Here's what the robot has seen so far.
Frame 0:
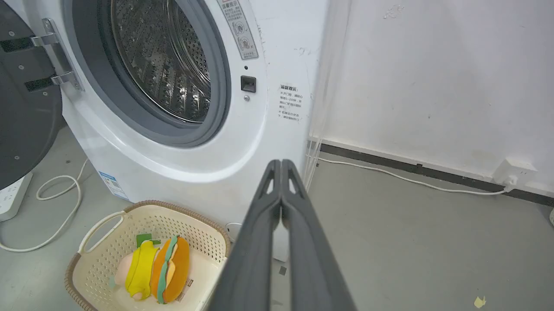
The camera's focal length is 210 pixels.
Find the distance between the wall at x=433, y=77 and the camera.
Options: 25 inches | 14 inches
25 inches
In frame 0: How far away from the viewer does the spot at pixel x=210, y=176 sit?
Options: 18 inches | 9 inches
18 inches
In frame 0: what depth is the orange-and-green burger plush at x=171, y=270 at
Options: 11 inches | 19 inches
19 inches
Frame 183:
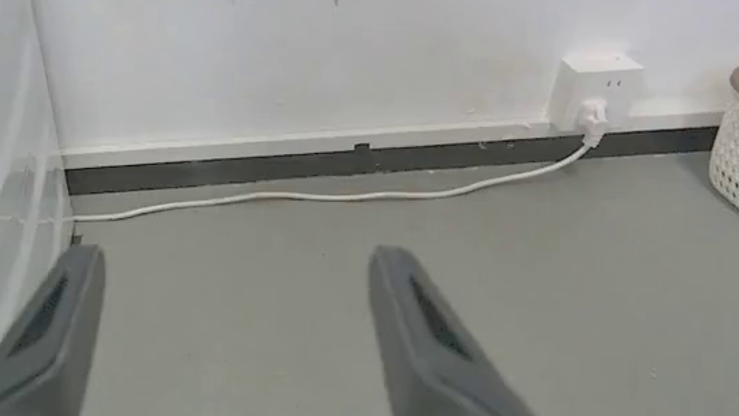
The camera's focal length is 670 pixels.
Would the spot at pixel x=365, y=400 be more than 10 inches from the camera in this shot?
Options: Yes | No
Yes
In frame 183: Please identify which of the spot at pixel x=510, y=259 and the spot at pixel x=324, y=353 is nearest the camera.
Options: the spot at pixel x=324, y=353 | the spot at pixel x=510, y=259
the spot at pixel x=324, y=353
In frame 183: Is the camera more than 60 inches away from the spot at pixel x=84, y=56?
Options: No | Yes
No
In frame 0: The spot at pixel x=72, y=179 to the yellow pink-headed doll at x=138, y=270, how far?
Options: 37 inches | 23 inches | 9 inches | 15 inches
23 inches
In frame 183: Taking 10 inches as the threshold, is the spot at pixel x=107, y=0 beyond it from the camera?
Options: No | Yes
Yes
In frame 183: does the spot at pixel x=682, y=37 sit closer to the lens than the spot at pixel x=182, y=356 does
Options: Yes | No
No
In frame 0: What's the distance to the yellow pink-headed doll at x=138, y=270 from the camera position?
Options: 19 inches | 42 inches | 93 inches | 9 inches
19 inches
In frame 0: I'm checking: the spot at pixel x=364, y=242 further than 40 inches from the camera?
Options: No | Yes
No
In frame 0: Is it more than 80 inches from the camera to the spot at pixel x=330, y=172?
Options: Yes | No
No
